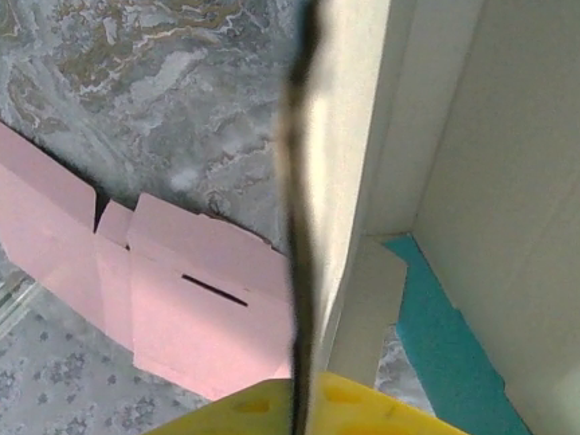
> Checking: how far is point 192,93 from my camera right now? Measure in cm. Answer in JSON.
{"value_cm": 26.6}
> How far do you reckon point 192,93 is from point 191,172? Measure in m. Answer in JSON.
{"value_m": 0.061}
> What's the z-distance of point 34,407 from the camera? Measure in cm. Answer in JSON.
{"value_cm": 67.7}
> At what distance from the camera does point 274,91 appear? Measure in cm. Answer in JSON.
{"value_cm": 24.0}
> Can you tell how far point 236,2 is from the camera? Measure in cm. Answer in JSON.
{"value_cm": 21.5}
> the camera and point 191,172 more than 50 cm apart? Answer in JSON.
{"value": false}
